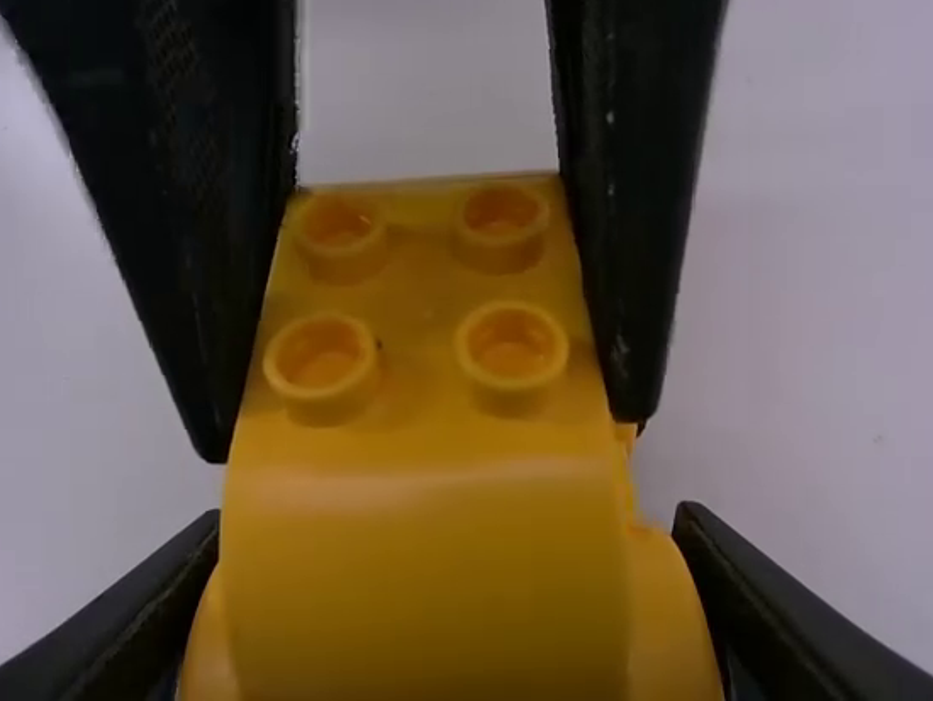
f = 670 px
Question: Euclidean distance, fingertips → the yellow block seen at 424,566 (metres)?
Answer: 0.037

